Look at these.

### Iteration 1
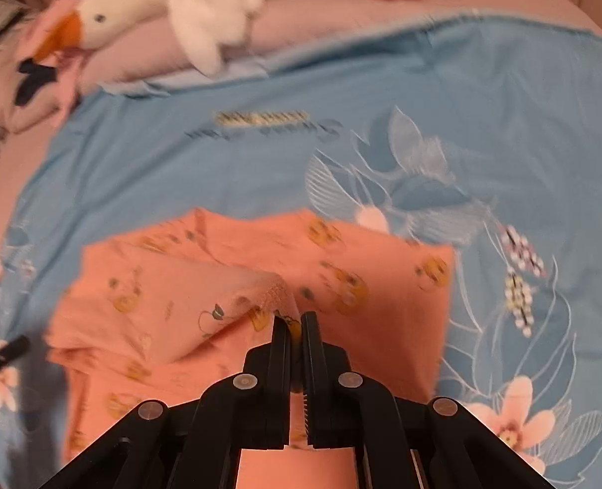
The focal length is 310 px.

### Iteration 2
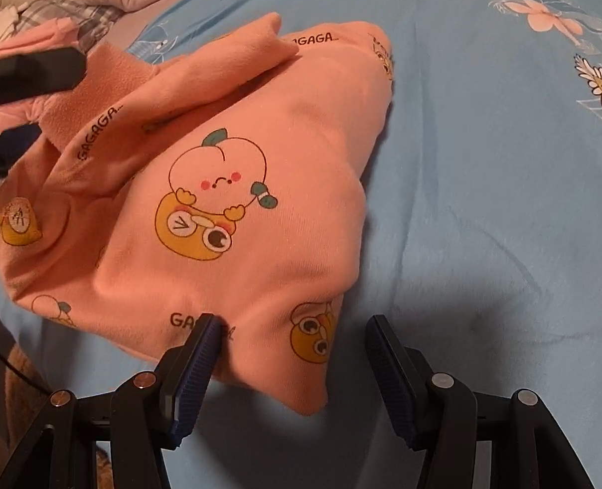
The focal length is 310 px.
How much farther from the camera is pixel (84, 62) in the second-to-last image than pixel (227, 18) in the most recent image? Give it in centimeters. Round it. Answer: 13
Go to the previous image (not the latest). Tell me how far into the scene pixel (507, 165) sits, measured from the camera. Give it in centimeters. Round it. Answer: 26
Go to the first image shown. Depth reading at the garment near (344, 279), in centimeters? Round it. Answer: 23
